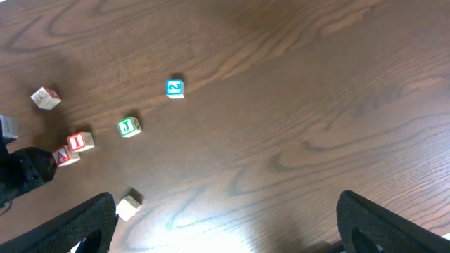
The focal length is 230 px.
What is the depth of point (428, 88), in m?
0.46
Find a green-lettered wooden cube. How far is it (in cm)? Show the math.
Location: (129, 126)
Edge pixels: (119, 132), (137, 122)
Size in the image = sqrt((137 - 119)^2 + (132 - 122)^2) = 21 px
Physical size: about 3.7 cm
Distance from the camera = focal length * physical size / size in the image = 230 * 3.7 / 21 = 40.5 cm
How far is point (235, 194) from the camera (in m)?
0.45
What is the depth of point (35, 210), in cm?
44.8
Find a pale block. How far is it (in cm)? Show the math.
Location: (66, 157)
Edge pixels: (61, 147), (70, 164)
Size in the image = sqrt((70 - 61)^2 + (164 - 147)^2) = 19 px
Physical size: about 3.5 cm
Distance from the camera = focal length * physical size / size in the image = 230 * 3.5 / 19 = 42.4 cm
